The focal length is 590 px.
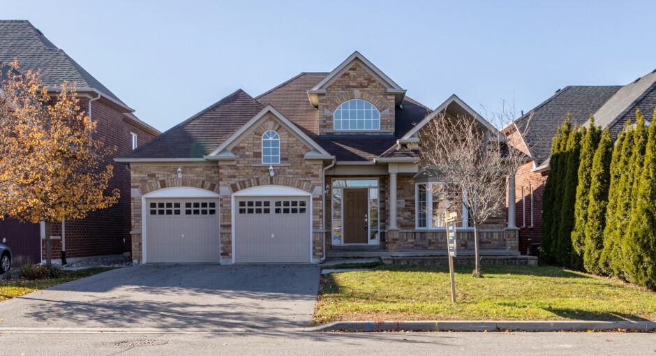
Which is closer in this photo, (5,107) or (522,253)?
(5,107)

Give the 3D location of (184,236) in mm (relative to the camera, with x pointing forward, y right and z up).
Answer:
(18688, -4543, -1846)

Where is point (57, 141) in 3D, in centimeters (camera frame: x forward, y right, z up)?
(1503, -689, 93)

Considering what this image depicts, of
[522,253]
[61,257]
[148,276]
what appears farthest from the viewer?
[522,253]

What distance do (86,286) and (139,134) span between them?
13.2 m

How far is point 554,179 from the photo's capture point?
18.5 m

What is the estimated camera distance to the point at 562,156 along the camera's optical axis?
18.1 metres

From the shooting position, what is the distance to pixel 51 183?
14.5 meters

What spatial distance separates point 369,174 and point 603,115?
10.1 m

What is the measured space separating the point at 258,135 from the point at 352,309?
8.52 metres

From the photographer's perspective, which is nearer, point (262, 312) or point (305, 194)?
point (262, 312)

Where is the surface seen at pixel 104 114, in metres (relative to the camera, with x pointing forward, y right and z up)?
(21.67, -8.22, 2.35)

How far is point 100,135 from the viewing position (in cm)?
2111

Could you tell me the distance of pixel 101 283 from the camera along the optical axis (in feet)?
47.0

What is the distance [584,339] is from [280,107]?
51.5ft

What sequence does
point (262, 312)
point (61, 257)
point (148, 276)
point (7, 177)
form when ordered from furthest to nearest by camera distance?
1. point (61, 257)
2. point (148, 276)
3. point (7, 177)
4. point (262, 312)

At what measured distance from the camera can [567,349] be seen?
8.12 meters

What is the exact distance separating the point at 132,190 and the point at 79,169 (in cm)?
233

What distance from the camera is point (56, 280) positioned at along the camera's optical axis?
14.8 m

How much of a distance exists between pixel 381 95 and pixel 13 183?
11.6 meters

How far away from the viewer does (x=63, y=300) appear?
1215cm

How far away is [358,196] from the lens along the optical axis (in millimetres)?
20125

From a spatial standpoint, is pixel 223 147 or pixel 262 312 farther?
pixel 223 147
